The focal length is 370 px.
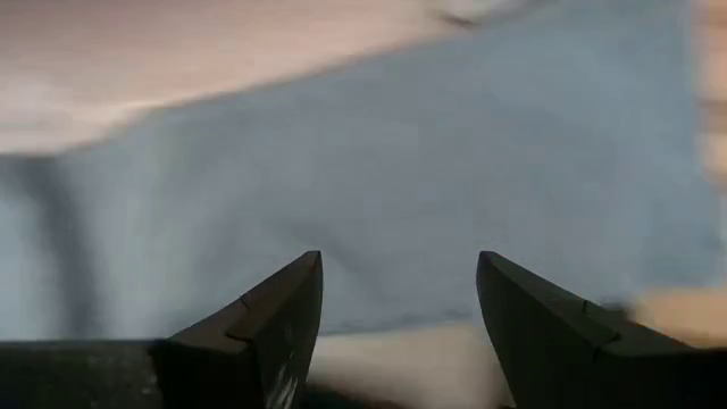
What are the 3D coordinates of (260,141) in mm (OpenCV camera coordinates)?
(-84, -51, 289)

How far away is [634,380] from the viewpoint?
2.00 inches

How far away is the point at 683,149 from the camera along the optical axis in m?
0.234

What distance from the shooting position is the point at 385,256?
0.871ft

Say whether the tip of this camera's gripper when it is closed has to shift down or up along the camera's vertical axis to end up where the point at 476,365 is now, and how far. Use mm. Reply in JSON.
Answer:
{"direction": "down", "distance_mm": 90}

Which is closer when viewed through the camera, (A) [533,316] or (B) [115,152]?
(A) [533,316]

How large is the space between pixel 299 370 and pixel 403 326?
189 mm

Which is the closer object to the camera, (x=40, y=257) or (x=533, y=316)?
(x=533, y=316)

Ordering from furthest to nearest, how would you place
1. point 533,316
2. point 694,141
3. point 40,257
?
point 40,257
point 694,141
point 533,316

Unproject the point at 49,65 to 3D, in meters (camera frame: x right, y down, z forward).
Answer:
(-0.291, -0.129, 0.334)

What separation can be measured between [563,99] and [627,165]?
0.195 feet

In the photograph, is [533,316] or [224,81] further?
[224,81]

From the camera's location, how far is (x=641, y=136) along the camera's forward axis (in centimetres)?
23.9

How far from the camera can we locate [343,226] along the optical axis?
273 mm

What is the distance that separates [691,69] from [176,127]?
1.229ft

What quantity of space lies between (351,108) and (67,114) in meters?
0.263

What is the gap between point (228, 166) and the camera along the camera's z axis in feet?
0.961

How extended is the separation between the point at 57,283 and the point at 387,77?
330 millimetres

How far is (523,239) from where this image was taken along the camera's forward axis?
0.249m

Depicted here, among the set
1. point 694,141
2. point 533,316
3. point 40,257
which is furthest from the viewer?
point 40,257

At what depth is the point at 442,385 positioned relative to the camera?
10.00 inches

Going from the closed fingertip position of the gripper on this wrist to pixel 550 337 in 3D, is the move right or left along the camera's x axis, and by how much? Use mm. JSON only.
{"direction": "right", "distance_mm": 24}

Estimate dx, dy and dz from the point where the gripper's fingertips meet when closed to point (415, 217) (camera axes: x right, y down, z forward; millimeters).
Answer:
(24, -10, 154)

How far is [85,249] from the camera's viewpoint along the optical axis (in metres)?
0.313

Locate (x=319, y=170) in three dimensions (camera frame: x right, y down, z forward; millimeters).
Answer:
(-36, -27, 278)

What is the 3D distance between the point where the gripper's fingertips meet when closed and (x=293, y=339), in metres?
0.043

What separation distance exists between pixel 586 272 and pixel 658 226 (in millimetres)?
52
